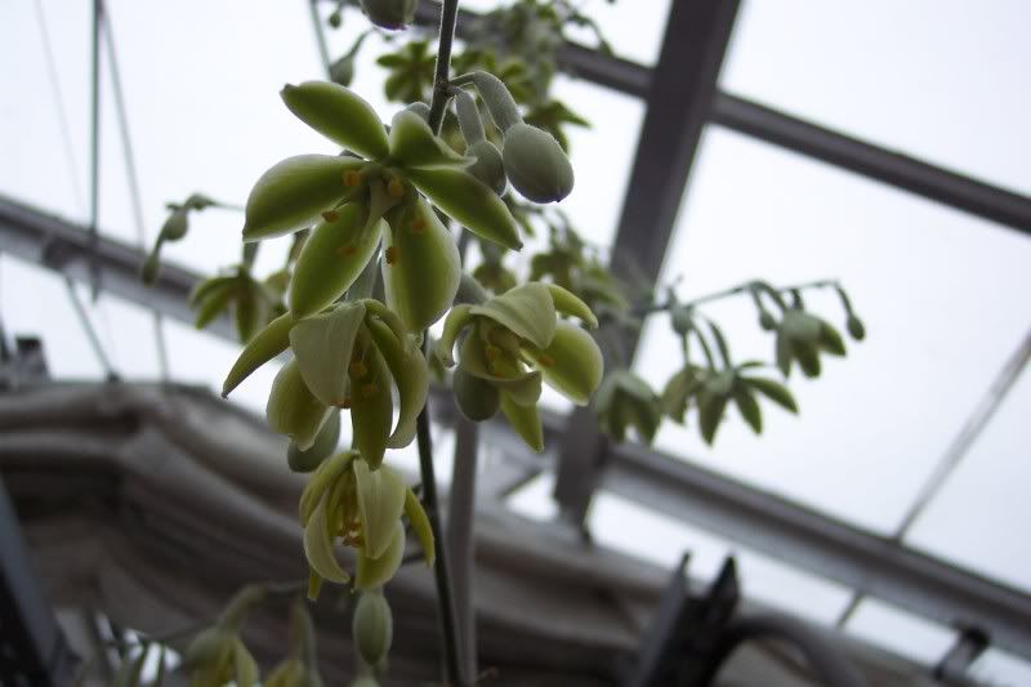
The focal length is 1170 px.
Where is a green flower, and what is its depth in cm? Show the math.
Position in the image: (373, 205)
Edge pixels: (282, 161), (520, 246)
Apparent size = √((520 - 282)² + (246 - 161)²) = 253 px
Actual size ≈ 4.0 cm
Depth = focal length · actual size / apparent size = 1170 · 4.0 / 253 = 18.5 cm
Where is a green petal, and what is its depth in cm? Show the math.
Position in the image: (404, 380)
Edge pixels: (382, 321), (414, 437)
Apparent size = √((414 - 382)² + (437 - 321)²) = 120 px
Actual size ≈ 1.9 cm
Depth = focal length · actual size / apparent size = 1170 · 1.9 / 120 = 18.5 cm
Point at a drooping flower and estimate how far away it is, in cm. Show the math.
Position in the image: (521, 355)
Edge pixels: (449, 366), (592, 338)
Apparent size = √((592 - 449)² + (366 - 338)²) = 146 px
Actual size ≈ 2.4 cm
Depth = focal length · actual size / apparent size = 1170 · 2.4 / 146 = 19.2 cm
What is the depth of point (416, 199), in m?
0.19
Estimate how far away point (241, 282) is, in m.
0.25
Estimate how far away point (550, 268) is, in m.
0.28
